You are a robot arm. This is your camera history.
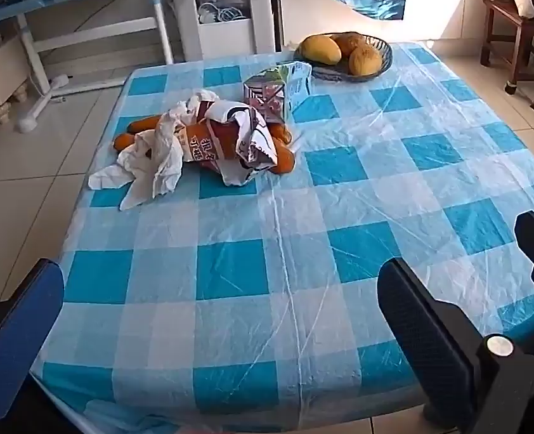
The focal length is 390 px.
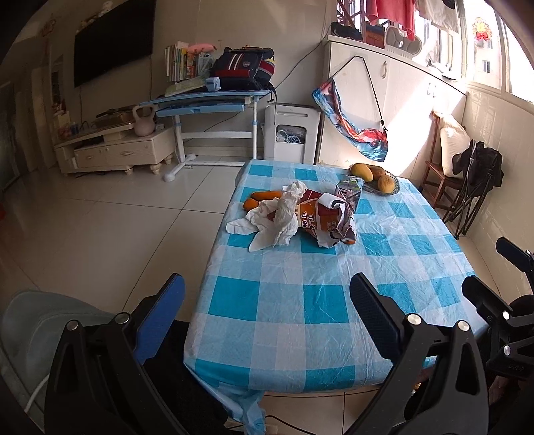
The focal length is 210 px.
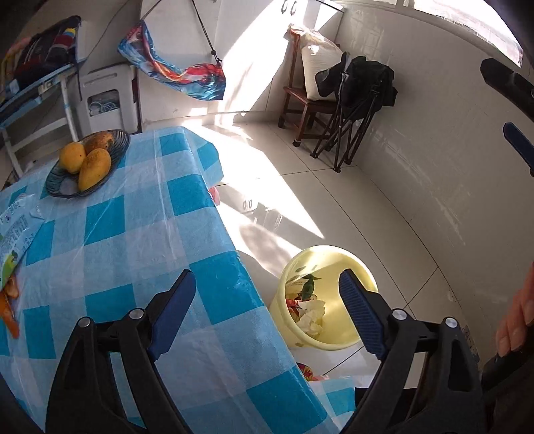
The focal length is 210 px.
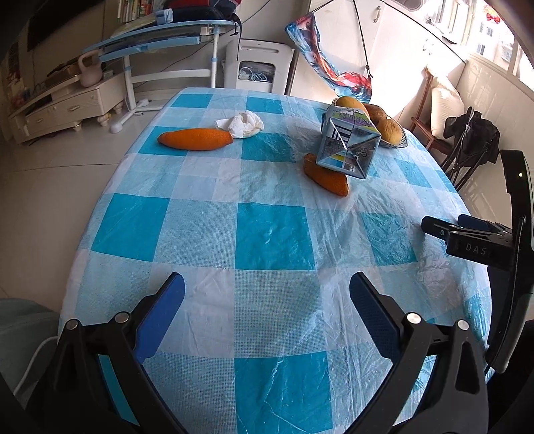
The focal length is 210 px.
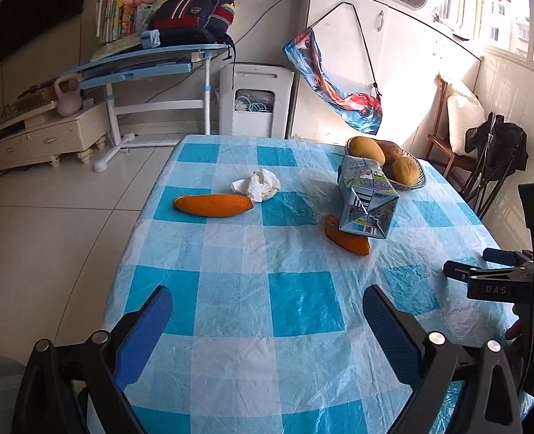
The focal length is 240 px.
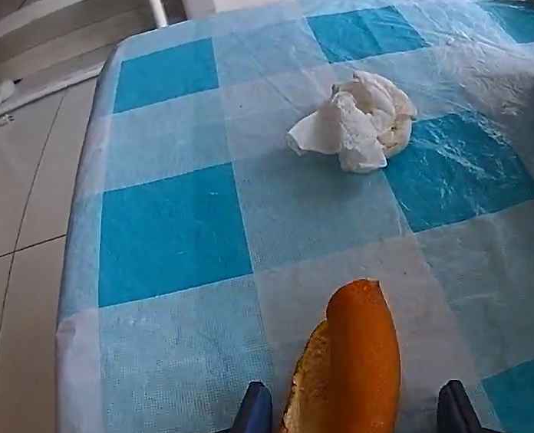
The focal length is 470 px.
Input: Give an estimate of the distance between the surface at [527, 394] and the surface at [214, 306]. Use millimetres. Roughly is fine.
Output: 99 millimetres.
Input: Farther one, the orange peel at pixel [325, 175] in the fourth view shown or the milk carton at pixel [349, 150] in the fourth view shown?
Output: The orange peel.
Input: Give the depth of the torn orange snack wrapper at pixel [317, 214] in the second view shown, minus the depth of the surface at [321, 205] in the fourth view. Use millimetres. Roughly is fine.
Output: 128 millimetres.
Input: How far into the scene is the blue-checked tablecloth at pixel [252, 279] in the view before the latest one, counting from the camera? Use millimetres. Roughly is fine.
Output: 184 millimetres.
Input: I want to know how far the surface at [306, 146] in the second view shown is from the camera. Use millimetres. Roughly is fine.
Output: 1311 millimetres.
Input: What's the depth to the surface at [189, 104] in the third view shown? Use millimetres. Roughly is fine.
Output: 979 millimetres.
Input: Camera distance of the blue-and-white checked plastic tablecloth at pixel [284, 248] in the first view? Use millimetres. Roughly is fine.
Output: 318 millimetres.
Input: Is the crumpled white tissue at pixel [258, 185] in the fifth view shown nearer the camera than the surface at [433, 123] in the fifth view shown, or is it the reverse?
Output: The crumpled white tissue at pixel [258, 185] in the fifth view shown.
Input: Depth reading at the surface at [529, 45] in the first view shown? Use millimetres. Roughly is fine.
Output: 1311 millimetres.
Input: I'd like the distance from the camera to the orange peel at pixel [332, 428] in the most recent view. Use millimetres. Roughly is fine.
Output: 99 millimetres.
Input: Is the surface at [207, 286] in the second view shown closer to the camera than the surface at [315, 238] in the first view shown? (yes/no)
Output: Yes.
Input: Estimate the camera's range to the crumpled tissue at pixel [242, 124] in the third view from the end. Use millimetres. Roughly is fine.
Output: 207 millimetres.
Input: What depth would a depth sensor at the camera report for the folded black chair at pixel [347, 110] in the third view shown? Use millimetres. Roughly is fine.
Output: 802 millimetres.
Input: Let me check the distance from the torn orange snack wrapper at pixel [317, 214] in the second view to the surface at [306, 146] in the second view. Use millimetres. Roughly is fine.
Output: 1133 millimetres.
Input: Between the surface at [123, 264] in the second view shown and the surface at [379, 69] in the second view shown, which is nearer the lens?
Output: The surface at [123, 264] in the second view shown.
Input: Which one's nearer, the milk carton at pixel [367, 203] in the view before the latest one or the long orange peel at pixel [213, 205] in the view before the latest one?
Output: The milk carton.
